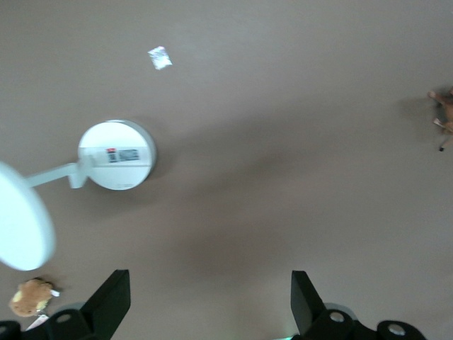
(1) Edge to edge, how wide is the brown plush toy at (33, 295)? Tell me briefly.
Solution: Around 0.060 meters, I'd say.
